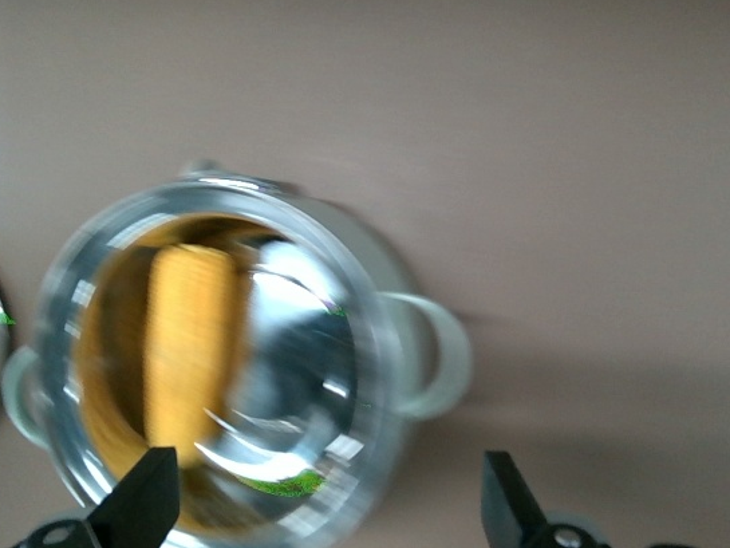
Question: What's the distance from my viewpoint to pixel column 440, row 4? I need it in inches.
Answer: 15.8 in

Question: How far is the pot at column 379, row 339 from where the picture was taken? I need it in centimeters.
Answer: 28.9 cm

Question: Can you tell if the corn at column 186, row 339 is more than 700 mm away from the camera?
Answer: No

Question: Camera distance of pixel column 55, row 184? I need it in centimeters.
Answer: 48.6 cm

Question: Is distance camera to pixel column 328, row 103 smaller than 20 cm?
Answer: No

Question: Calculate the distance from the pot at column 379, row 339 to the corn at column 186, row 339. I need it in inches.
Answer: 5.8 in

